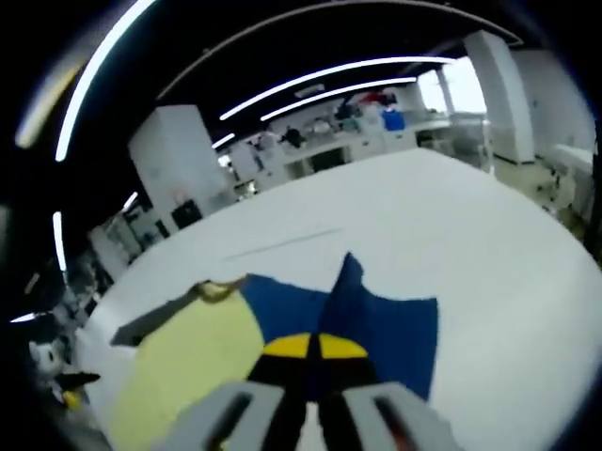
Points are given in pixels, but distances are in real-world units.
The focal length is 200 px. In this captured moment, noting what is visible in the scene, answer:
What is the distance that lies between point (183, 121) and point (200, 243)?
2903 millimetres

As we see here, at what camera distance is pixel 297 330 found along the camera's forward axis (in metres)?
0.22

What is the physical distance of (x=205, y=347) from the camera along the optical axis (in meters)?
0.22

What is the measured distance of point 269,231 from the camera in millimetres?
516

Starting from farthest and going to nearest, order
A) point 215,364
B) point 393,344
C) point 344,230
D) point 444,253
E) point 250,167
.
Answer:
point 250,167 > point 344,230 > point 444,253 > point 215,364 > point 393,344

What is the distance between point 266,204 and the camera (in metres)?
0.77

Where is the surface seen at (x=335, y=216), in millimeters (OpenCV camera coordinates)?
(59, -60, 448)

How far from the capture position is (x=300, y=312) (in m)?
0.24

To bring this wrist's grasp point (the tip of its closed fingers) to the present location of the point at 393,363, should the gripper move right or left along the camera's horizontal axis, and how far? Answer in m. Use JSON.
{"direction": "right", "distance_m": 0.061}

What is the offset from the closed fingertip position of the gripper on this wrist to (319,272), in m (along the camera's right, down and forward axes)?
(0.004, -0.009, 0.175)

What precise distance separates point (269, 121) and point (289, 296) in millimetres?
6215

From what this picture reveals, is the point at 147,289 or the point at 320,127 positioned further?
the point at 320,127

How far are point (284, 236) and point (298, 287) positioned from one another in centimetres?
19.5

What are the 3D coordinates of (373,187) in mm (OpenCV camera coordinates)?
(181, -156, 521)

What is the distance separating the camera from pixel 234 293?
31.9cm

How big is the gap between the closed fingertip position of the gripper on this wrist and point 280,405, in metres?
0.08

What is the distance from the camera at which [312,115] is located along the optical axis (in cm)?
498.8

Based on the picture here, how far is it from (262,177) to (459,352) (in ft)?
7.97

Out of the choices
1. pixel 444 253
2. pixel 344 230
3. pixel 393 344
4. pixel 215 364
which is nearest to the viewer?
pixel 393 344

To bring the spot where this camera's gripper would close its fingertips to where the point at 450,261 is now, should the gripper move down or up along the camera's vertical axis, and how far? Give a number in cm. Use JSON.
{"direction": "up", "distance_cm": 3.0}

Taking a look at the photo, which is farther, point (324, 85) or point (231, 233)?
point (324, 85)

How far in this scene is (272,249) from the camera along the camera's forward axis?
0.42 meters

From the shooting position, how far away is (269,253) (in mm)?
417

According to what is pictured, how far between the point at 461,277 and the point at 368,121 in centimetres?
215.6

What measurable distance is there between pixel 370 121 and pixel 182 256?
6.980 feet

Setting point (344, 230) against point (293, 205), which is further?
point (293, 205)

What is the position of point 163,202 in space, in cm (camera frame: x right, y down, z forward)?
(-228.5, -63.0, 241.6)
